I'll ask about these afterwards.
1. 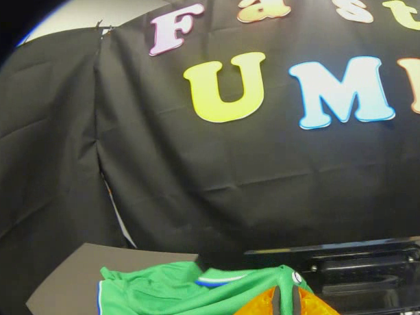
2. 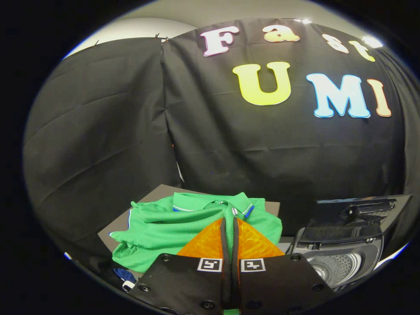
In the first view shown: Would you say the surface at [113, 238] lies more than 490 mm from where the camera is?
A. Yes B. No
A
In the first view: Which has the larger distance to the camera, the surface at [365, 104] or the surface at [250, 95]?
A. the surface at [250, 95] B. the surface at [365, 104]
A
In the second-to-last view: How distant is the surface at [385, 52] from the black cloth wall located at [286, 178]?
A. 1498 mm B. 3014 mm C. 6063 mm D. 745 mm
D
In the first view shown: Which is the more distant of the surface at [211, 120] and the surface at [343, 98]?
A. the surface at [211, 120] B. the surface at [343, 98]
A
